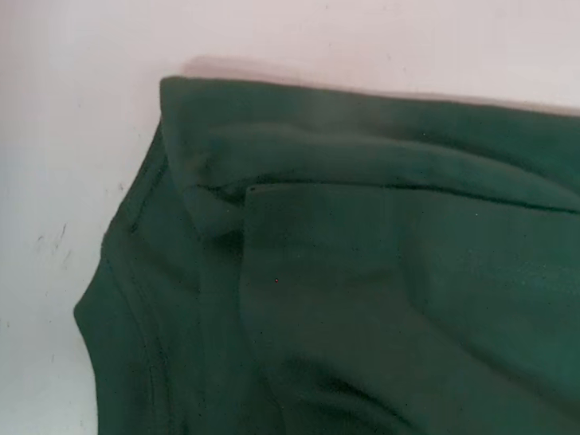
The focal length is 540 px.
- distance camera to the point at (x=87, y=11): 0.282 m
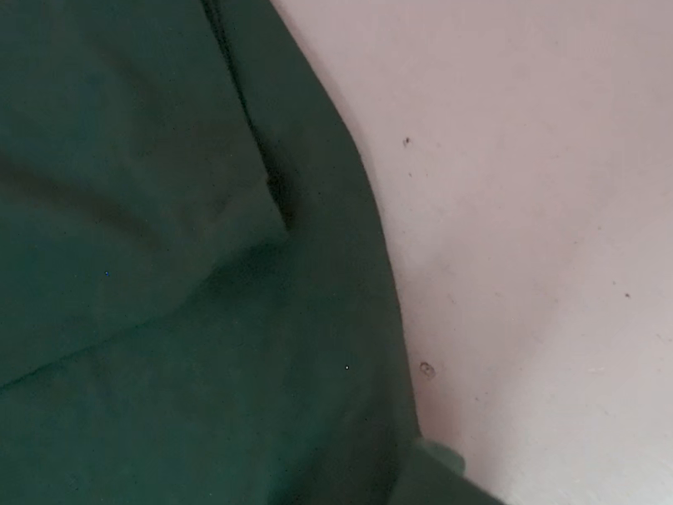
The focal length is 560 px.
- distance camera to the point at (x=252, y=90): 0.207 m
